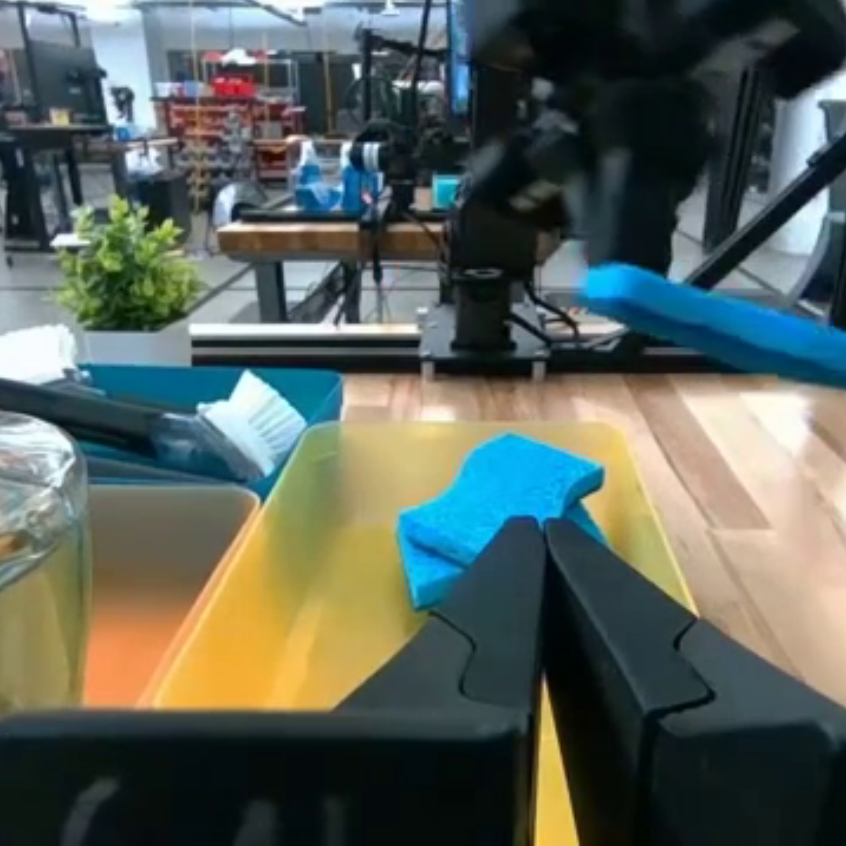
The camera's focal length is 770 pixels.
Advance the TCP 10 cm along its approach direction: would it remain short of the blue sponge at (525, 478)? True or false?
True
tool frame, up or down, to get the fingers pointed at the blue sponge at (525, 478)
Down
